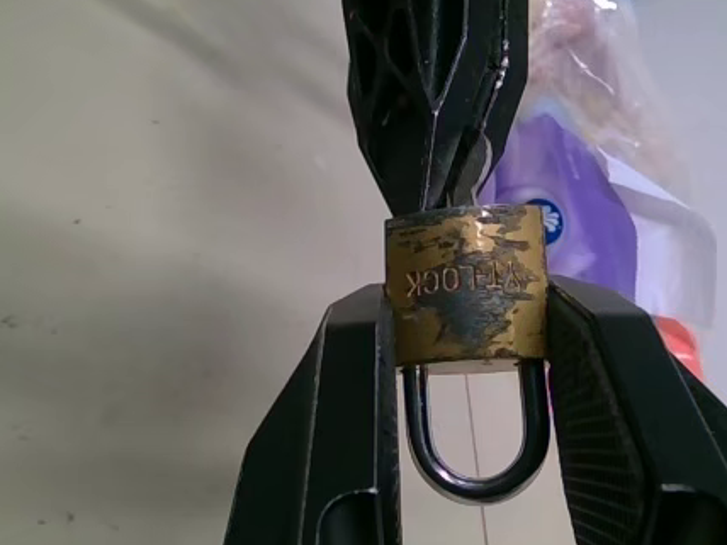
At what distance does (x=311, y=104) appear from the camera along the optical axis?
11.37 inches

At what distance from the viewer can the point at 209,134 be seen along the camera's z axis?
235 millimetres

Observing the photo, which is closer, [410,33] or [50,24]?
[410,33]

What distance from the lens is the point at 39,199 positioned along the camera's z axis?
17.7 cm

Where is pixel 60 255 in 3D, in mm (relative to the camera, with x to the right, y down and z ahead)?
(-79, -4, 176)

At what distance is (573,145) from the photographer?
0.316m

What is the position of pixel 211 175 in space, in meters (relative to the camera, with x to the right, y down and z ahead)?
(-0.051, -0.033, 0.229)

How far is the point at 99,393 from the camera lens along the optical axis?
0.171 m

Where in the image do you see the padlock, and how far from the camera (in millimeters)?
(466, 287), 95 millimeters

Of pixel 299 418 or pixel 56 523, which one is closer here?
pixel 299 418

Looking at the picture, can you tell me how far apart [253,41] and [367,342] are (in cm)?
22.4

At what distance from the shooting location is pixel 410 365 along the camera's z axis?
9.7 cm

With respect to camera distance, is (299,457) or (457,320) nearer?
(299,457)

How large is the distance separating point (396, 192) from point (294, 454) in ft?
0.187

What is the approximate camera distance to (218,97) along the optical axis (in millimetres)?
246

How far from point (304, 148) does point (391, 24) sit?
0.168 meters

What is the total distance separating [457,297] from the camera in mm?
95

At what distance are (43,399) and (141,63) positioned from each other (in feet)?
0.388
